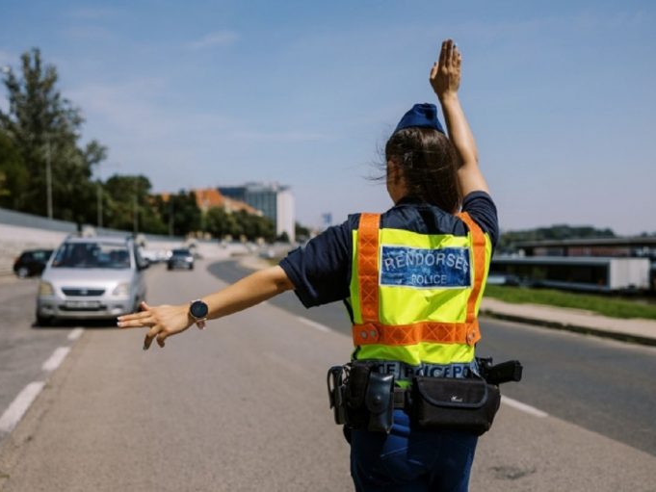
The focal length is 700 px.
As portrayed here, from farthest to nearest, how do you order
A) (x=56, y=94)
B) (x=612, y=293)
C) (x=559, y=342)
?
(x=56, y=94) → (x=612, y=293) → (x=559, y=342)

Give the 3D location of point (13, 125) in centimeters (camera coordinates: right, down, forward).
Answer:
(-3502, -1343, 7717)

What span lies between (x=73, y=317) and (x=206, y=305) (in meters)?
12.2

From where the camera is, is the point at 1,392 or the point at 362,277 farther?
the point at 1,392

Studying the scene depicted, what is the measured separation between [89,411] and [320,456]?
8.63 feet

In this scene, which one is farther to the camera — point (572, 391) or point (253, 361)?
point (253, 361)

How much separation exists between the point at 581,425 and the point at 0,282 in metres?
31.7

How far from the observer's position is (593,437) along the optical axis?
5803 millimetres

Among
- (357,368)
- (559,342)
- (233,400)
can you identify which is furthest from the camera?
(559,342)

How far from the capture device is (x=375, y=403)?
1.95m

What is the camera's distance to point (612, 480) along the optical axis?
4.64 m

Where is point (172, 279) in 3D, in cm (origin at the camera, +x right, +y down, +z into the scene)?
(-805, 175, 3602)

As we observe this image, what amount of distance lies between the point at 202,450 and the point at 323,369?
3927mm

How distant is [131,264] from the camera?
1481 cm

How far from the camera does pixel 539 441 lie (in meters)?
5.63

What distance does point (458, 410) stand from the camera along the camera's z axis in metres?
1.99

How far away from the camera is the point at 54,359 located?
962 centimetres

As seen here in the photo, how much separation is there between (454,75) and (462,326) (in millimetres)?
1010

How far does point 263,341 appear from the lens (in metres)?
12.1

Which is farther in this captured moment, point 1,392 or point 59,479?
point 1,392

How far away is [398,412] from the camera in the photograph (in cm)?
200

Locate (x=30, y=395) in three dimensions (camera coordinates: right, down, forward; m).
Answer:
(-3.11, 1.56, 7.23)

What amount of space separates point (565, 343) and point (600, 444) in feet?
23.3
